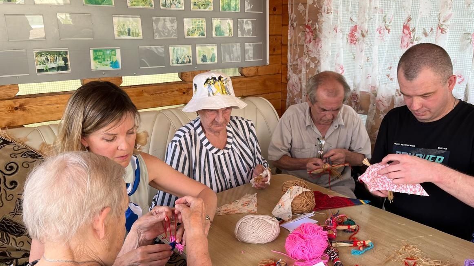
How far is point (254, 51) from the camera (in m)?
3.516
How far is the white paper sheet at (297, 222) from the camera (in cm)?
173.5
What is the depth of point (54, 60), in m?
2.477
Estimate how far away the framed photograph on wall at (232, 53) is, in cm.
335.2
